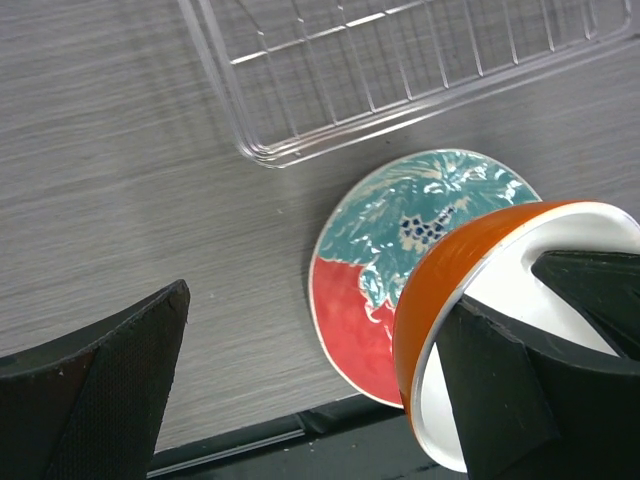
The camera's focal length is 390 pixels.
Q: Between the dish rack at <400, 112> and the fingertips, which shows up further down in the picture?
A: In the picture, the fingertips appear further down.
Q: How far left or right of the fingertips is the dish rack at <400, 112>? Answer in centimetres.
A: The sideways correction needed to align the end effector with the dish rack at <400, 112> is 6.9 cm to the right.
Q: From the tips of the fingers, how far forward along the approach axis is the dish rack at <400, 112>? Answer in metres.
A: The remaining forward travel before the fingers are even with the dish rack at <400, 112> is 0.200 m.
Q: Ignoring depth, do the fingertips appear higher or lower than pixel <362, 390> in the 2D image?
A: The fingertips are higher in the 2D image.
